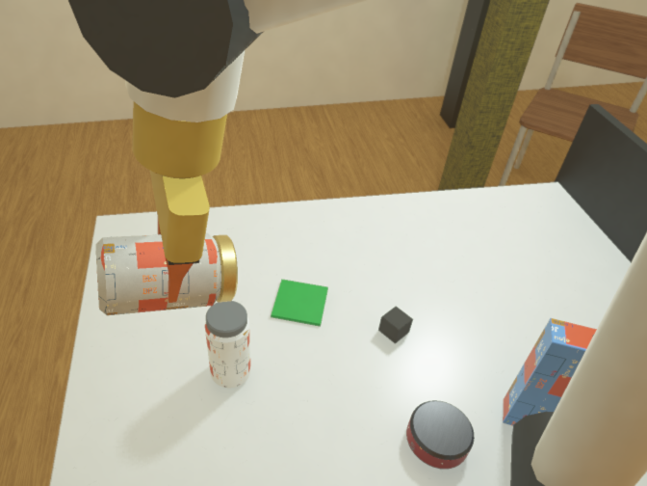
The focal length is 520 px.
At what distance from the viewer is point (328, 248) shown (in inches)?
39.49

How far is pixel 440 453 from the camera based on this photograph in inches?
26.84

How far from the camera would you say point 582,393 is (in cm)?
38.8

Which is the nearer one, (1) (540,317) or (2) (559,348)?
(2) (559,348)

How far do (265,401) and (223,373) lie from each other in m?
0.075

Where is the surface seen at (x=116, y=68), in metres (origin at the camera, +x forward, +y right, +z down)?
(0.283, -0.116, -0.097)

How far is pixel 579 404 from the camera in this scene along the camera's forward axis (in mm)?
393

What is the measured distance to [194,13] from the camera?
0.821 feet

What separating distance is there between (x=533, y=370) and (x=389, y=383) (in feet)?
0.683

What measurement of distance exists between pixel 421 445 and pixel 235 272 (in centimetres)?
39.2

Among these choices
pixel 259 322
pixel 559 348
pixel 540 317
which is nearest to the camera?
pixel 559 348

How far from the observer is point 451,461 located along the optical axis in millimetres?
684

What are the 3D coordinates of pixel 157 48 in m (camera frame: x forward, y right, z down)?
(0.268, -0.087, -0.102)

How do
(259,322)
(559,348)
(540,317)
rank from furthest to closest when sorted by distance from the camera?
(540,317)
(259,322)
(559,348)

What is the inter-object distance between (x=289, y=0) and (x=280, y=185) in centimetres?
241.2

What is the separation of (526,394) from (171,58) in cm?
63.2

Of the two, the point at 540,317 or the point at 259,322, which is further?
the point at 540,317

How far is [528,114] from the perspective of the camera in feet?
7.902

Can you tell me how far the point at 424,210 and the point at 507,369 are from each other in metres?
0.393

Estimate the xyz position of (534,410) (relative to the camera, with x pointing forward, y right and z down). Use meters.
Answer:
(0.724, 0.283, 0.225)

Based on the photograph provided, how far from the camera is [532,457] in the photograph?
1.602 ft

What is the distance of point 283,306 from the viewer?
87.8 cm
